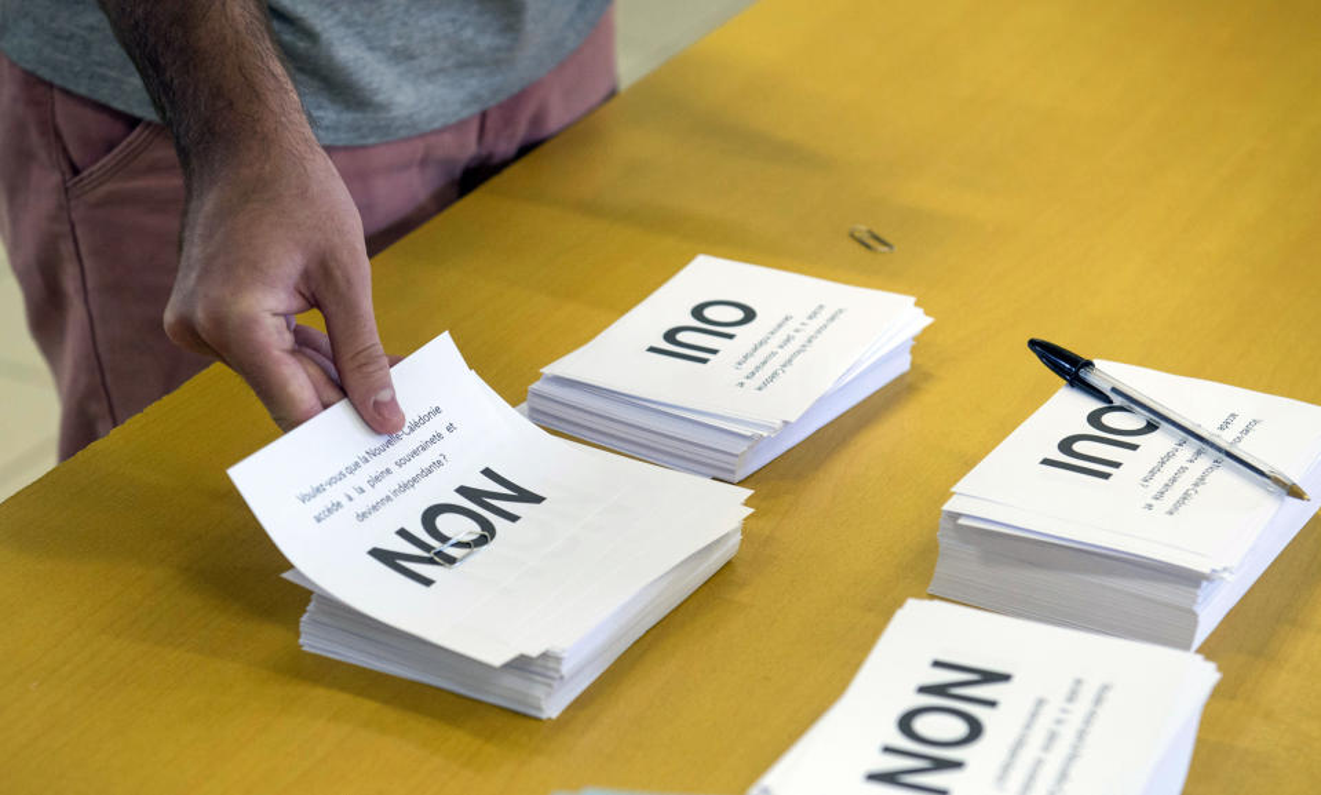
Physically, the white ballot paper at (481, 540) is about 15.3 centimetres in length.
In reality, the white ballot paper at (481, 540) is 9.5 centimetres wide.
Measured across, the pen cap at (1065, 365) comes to 1.0 centimetres.
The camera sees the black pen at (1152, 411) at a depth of 77.0 centimetres.
